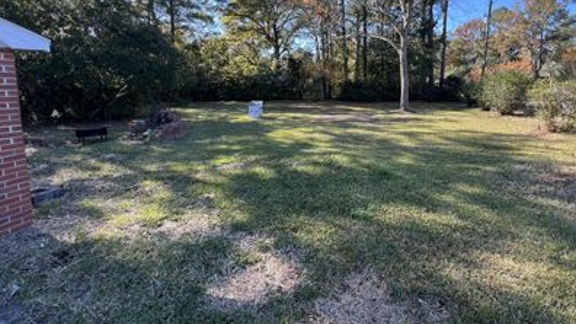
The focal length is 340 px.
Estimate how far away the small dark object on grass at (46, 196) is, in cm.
375.3
